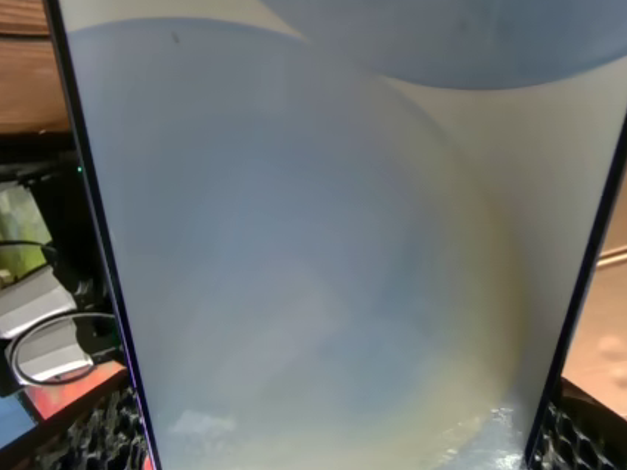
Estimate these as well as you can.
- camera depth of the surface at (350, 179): 65 millimetres
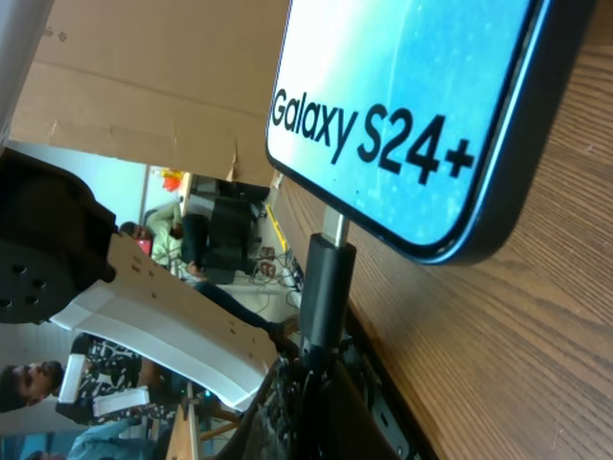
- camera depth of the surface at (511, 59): 44 millimetres
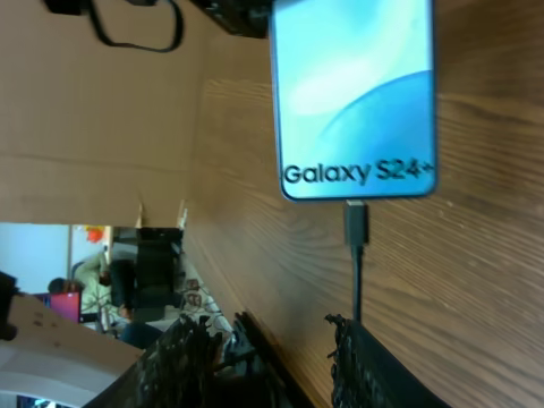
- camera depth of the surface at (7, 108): 693 millimetres
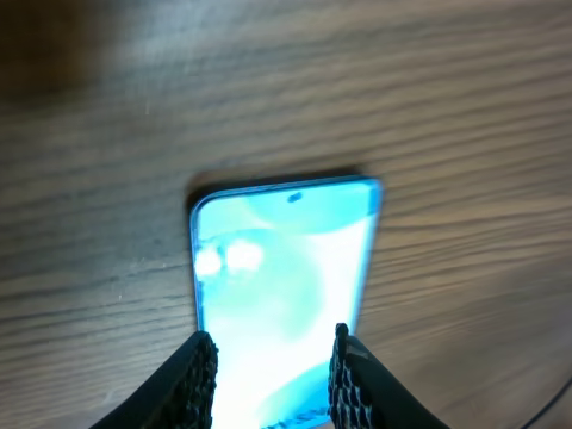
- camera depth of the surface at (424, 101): 156 millimetres
